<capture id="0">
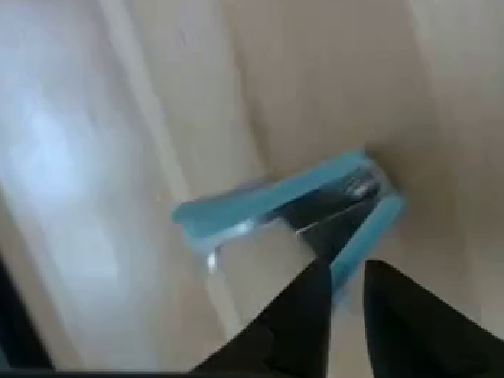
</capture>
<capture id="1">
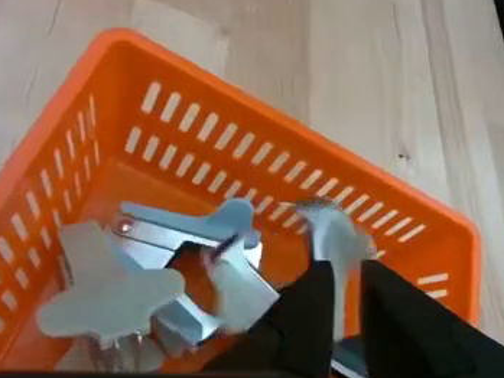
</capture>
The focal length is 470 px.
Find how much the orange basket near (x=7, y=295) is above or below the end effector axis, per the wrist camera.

Down: 1.3 cm.

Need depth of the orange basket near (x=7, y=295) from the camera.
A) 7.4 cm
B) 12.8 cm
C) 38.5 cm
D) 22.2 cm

B

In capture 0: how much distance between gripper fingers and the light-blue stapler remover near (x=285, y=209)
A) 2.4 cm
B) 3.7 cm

A

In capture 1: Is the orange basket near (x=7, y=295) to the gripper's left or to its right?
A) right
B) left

B

